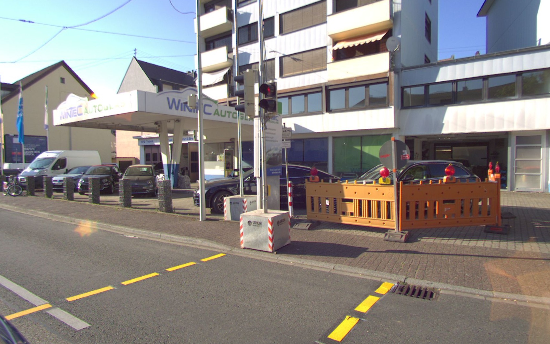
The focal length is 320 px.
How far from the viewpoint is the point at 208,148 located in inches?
1014

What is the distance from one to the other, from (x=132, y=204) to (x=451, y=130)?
14.4 meters

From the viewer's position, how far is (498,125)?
14.5 metres

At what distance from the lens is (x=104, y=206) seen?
480 inches

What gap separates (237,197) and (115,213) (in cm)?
446

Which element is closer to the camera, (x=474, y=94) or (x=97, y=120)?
(x=97, y=120)

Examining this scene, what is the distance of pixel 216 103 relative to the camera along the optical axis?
15972 millimetres

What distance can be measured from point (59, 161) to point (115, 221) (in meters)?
14.3

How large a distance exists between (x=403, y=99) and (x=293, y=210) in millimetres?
11167

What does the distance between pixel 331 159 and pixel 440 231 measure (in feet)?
39.6

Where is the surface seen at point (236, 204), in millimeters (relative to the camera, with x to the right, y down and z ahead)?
(-980, 804, 8257)

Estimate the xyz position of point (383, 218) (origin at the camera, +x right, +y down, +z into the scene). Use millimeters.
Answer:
(2264, 938, 6879)

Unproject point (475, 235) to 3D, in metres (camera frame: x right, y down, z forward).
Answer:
(4.13, 1.27, 6.85)

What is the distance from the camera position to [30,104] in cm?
3375

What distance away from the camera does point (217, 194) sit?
965 cm

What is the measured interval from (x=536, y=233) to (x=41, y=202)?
1728 centimetres

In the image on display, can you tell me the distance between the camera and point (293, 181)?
895 centimetres

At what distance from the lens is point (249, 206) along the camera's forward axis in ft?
27.1

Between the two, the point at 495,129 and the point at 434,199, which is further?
the point at 495,129

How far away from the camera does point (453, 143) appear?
2428 cm

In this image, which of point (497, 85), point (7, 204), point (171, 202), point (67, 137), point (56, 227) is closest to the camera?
point (56, 227)

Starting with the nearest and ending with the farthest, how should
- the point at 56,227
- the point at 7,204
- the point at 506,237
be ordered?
the point at 506,237, the point at 56,227, the point at 7,204

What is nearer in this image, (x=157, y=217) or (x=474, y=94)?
(x=157, y=217)
